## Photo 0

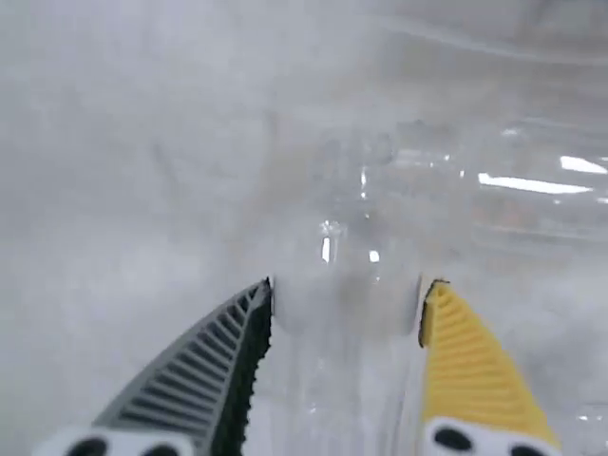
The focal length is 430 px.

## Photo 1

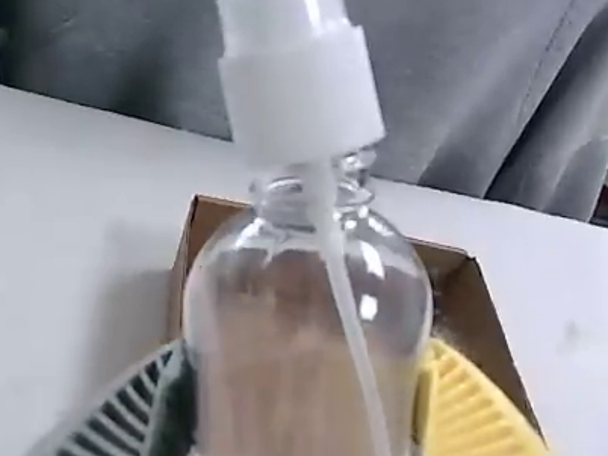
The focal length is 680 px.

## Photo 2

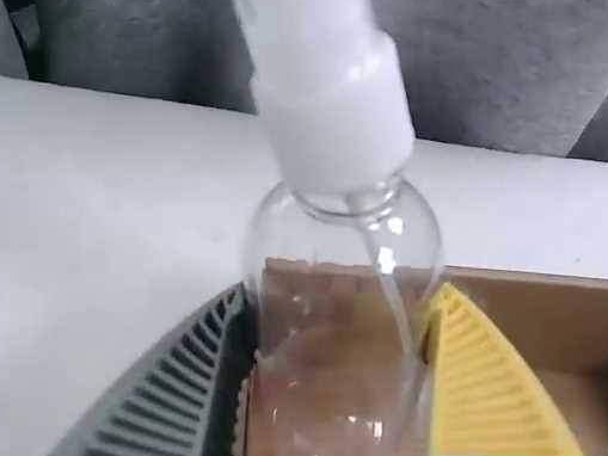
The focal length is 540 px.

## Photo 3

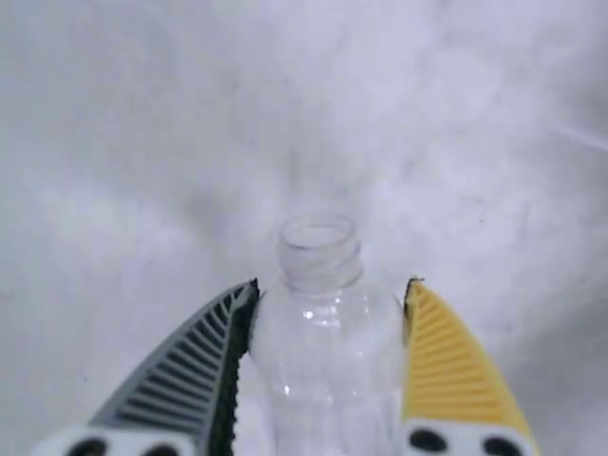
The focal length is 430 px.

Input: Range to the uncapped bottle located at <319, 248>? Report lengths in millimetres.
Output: I'd estimate 130 mm.
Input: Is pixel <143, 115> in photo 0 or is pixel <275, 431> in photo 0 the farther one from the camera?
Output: I'd go with pixel <275, 431> in photo 0.
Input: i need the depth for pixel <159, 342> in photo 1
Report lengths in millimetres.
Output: Pixel <159, 342> in photo 1 sits about 319 mm away.
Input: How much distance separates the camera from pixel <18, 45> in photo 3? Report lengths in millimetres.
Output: It's 118 mm away.
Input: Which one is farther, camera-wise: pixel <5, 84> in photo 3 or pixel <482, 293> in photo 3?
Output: Pixel <482, 293> in photo 3 is deeper.
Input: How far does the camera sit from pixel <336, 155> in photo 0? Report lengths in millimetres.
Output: The camera is 132 mm from pixel <336, 155> in photo 0.
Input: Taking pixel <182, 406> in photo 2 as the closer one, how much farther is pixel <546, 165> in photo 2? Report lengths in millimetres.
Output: Pixel <546, 165> in photo 2 is 201 mm farther back.
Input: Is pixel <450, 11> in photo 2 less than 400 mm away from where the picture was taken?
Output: Yep
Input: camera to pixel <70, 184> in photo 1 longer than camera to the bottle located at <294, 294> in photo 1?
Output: Yep
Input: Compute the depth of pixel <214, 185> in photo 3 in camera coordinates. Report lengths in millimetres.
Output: It's roughly 133 mm from the lens.
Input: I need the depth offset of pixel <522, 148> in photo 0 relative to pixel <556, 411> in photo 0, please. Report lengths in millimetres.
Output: Roughly -35 mm.
